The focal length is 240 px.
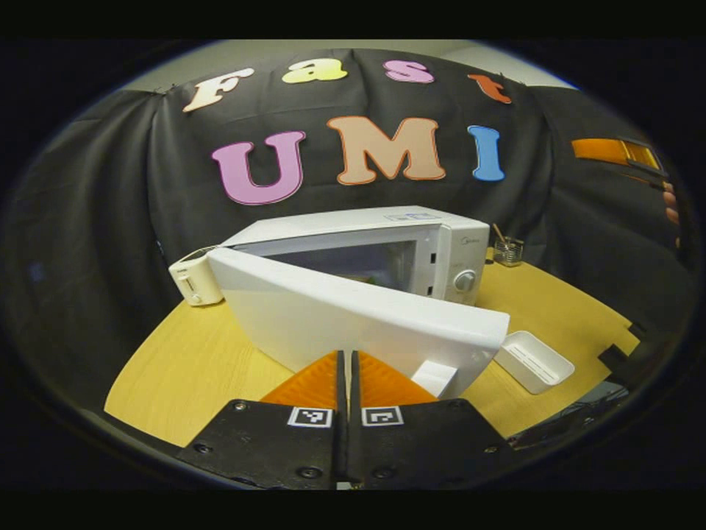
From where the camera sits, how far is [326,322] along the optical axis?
16.8 cm

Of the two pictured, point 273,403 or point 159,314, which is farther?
point 159,314

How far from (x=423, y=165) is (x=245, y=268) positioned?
68.2 cm

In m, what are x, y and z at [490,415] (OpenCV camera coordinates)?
(0.182, 0.220, 0.204)

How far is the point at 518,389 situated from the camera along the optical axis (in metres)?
0.229

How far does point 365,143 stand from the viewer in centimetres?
62.6

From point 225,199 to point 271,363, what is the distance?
0.582 m

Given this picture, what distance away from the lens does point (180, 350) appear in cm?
36.9

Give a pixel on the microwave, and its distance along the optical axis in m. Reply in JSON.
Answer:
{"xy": [434, 250], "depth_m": 0.346}

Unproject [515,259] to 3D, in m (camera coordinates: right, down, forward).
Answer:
(0.544, -0.024, 0.648)

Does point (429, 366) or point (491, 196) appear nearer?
point (429, 366)

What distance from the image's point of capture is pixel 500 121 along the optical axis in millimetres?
553

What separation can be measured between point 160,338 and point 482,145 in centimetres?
114.4

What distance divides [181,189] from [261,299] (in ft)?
2.272

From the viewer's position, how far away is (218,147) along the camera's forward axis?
0.563m

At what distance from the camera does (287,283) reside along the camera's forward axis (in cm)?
17.4

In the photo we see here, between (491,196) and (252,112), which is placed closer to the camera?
(252,112)

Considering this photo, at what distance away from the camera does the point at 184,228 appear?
25.53 inches
